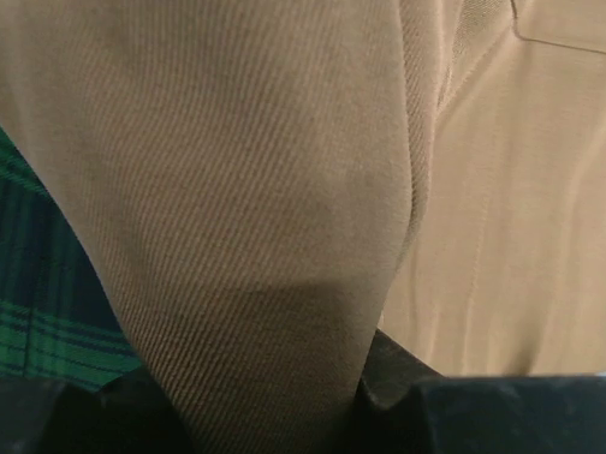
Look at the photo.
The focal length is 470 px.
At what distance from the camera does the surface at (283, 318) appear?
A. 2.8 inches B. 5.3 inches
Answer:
A
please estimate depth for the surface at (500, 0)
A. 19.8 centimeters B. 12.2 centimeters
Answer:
A
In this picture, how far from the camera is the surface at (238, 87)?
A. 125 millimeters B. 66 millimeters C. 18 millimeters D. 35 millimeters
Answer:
B
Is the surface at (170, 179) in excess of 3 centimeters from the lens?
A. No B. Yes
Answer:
B
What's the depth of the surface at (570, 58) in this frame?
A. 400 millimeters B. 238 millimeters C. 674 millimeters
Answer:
B
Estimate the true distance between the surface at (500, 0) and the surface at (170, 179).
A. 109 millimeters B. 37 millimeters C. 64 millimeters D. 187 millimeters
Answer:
D
